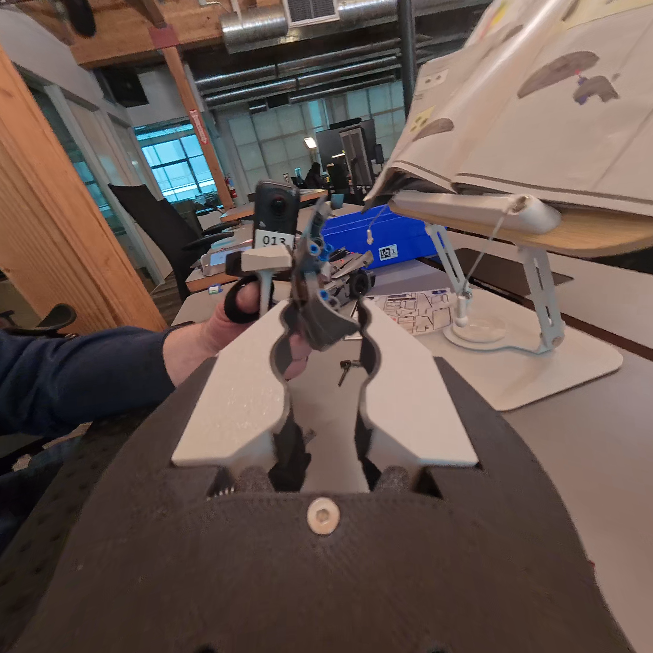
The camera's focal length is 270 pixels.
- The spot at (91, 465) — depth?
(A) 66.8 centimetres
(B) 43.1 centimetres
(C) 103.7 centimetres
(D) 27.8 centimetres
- (D)
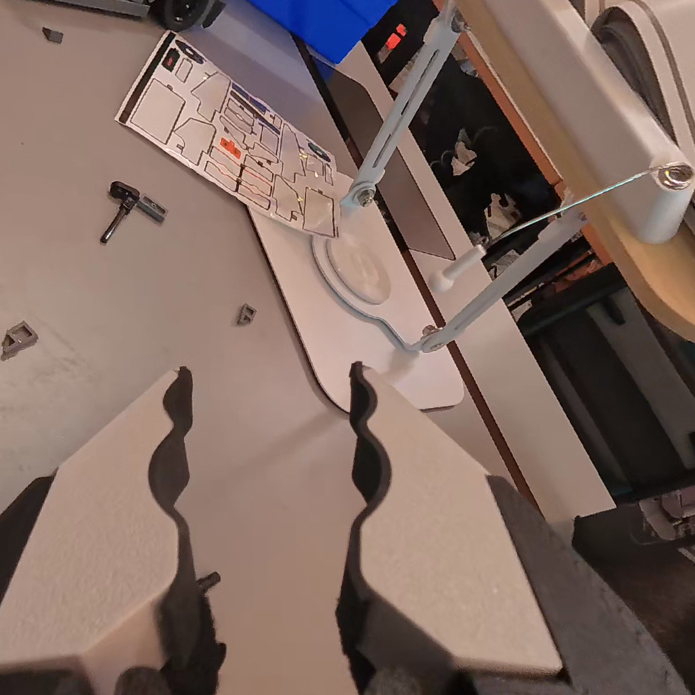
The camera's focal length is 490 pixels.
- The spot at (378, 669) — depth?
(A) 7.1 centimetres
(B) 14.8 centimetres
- (A)
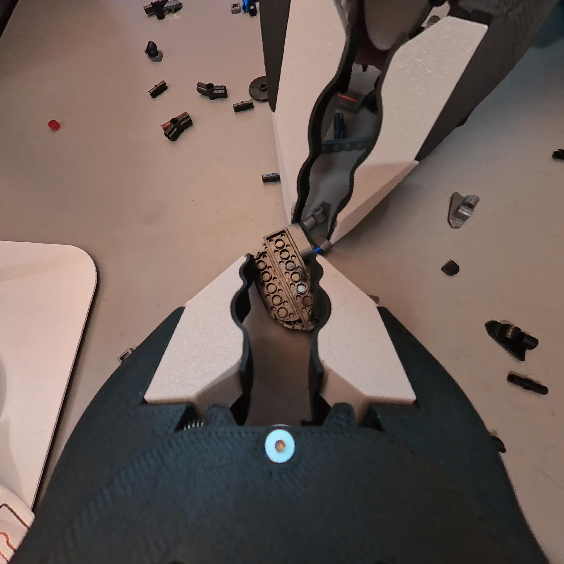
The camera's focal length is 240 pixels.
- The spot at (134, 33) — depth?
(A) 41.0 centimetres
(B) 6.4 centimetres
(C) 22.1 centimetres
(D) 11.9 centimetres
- (C)
